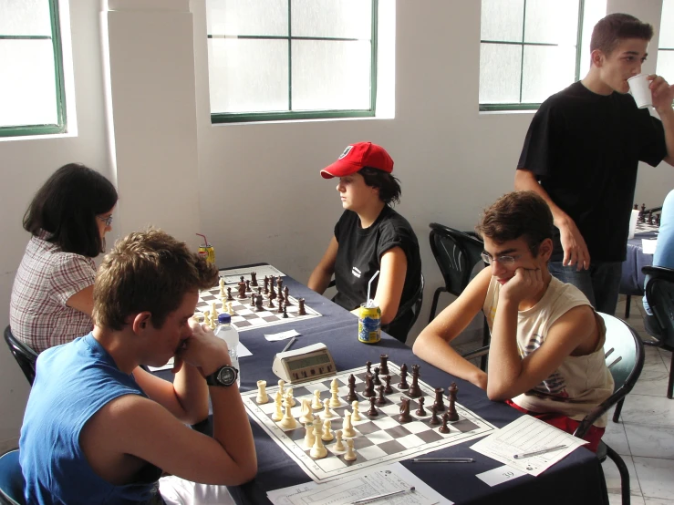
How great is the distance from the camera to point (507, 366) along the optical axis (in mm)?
1896

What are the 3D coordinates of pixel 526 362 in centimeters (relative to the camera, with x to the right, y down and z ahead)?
(53, 31, 193)

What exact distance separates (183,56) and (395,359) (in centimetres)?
180

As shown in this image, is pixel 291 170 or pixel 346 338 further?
pixel 291 170

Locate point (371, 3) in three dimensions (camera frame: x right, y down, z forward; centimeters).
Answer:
(20, -141, 391)

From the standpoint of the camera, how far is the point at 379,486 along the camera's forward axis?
1472 millimetres

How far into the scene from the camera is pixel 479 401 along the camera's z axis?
1.90m

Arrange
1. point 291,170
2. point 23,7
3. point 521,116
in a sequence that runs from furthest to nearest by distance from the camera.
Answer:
point 521,116 > point 291,170 > point 23,7

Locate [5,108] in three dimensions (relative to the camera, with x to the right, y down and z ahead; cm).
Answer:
(-149, -65, 310)

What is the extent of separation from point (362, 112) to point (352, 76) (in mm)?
215

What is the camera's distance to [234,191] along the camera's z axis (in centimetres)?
361

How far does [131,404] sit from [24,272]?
1362mm

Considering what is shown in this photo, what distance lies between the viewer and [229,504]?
168 centimetres

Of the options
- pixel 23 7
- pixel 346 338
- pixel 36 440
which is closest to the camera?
pixel 36 440

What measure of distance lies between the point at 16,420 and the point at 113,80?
1639 millimetres

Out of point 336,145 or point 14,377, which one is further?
point 336,145

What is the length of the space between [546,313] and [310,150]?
2.05 m

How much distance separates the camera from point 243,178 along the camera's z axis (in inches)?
142

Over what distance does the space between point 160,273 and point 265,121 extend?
2.42 metres

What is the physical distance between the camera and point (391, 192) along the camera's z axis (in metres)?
3.04

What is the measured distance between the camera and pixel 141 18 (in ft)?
9.97

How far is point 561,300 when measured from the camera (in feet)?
6.59

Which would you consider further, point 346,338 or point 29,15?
point 29,15
